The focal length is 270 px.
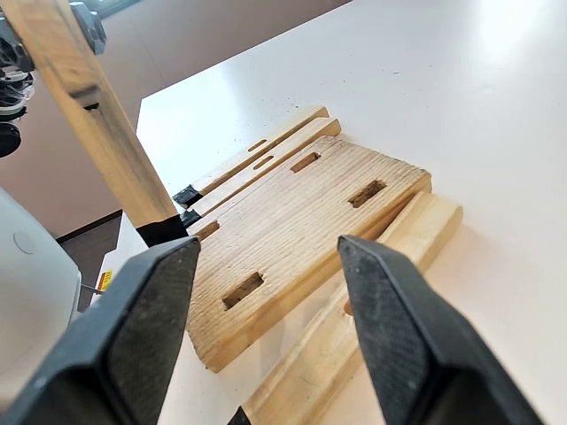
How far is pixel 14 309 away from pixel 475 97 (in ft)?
1.51

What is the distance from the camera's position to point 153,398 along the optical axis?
67 mm

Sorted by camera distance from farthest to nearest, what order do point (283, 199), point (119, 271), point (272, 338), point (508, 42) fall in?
point (508, 42)
point (283, 199)
point (272, 338)
point (119, 271)

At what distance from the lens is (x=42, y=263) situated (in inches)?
8.36

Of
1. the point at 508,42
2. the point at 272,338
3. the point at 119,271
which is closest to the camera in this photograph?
the point at 119,271

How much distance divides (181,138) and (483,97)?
18.13 inches

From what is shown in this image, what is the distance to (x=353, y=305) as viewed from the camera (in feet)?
0.29

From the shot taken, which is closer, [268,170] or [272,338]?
[272,338]

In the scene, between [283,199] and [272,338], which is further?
[283,199]

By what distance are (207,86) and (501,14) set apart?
589 millimetres

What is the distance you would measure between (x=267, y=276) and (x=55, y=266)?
186 mm

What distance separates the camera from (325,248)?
183 millimetres

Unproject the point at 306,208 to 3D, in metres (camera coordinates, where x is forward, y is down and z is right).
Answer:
(0.217, -0.016, 0.023)

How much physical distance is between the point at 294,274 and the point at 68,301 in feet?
0.64

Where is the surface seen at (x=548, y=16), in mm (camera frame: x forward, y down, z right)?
(375, -310, 397)

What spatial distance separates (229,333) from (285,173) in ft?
0.52

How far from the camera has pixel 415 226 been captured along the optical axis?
183 mm

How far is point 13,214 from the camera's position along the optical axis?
0.21 m

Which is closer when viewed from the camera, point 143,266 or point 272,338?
point 143,266

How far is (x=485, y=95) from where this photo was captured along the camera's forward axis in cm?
30.0

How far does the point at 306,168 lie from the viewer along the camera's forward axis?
0.845ft

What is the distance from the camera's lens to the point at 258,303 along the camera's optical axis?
0.17 m

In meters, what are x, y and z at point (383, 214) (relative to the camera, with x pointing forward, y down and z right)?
(0.195, -0.010, 0.076)
